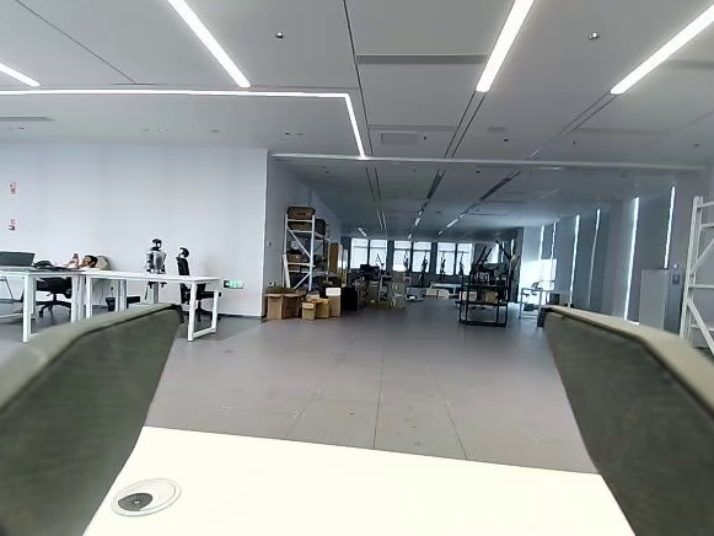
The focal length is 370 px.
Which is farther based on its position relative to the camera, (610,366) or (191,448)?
(191,448)

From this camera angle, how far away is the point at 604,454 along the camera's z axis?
0.228 ft

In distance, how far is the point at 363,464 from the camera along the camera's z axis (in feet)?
1.349

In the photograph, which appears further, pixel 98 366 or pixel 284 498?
pixel 284 498

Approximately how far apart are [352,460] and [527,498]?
188 mm

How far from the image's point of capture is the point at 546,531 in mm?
323

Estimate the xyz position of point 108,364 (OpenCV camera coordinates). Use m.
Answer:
(-0.049, 0.019, 0.074)

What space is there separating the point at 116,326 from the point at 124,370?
1.0 cm

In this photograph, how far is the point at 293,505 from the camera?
34.2 cm

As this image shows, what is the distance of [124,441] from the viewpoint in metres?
0.080

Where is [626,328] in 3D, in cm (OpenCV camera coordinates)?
(4.7, 1.1, 6.4)

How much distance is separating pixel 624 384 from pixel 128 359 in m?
0.097

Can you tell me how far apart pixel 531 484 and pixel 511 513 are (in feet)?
0.183

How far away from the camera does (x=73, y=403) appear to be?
6.6 cm

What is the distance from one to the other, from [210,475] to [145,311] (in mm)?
374

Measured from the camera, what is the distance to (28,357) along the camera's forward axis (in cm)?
6.3

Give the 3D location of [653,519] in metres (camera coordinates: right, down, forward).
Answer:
(0.048, 0.041, 0.057)

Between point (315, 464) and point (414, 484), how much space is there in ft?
0.368

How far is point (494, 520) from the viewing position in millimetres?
334

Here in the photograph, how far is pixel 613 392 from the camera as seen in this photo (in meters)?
0.066

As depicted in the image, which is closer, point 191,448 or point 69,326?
point 69,326
